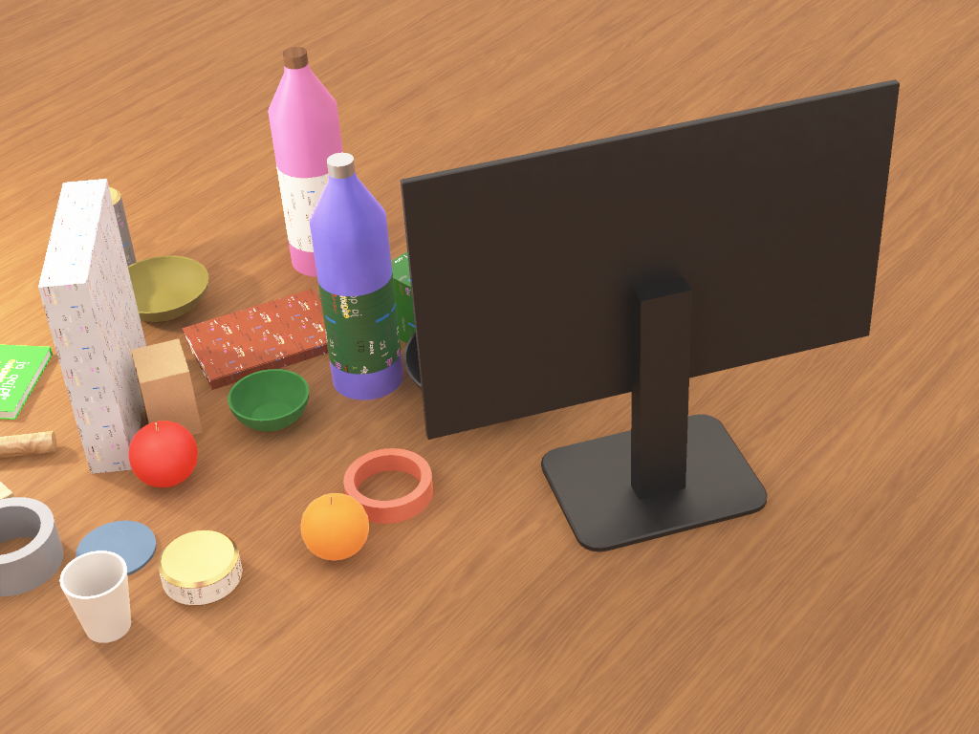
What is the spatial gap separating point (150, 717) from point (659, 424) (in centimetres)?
59.9

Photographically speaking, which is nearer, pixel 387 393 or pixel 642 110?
pixel 387 393

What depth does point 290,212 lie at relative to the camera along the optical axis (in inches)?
81.73

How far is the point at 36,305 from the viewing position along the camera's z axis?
210.7cm

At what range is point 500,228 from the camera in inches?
59.03

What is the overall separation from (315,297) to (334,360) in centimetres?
18.8

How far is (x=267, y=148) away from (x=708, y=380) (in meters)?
0.855

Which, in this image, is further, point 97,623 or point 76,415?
point 76,415

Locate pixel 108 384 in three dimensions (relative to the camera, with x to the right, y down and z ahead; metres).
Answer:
(-0.424, 0.020, 1.755)

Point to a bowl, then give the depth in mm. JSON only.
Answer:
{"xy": [269, 399], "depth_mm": 1913}

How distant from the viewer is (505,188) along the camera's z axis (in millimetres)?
1474

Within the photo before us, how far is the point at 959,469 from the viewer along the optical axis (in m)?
1.761

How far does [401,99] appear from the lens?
8.200 ft

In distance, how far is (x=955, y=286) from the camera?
2.032m

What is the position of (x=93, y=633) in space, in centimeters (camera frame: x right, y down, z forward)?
(-40.6, 27.3, 161.4)

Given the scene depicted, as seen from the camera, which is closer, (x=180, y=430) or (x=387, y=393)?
(x=180, y=430)

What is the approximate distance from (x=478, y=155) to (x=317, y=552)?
867mm

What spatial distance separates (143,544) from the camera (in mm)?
1730
